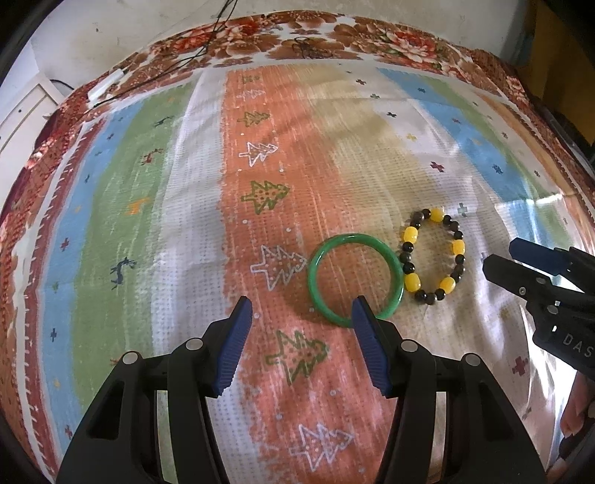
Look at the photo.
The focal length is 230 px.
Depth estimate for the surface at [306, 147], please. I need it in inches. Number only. 9.0
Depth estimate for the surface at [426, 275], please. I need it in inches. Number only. 6.5
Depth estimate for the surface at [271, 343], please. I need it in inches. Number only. 5.6
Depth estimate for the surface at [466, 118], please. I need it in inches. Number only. 11.8
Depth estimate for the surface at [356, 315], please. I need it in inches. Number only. 4.3
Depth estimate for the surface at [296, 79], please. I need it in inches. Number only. 12.3
